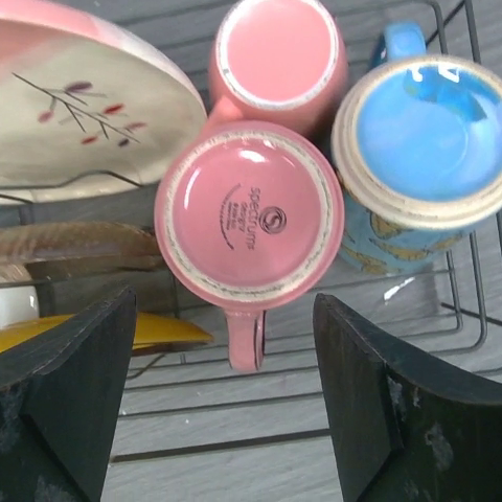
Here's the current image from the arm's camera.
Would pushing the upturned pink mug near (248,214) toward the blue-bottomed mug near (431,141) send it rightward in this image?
Yes
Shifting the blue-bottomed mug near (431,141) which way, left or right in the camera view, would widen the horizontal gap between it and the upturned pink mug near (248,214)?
Right
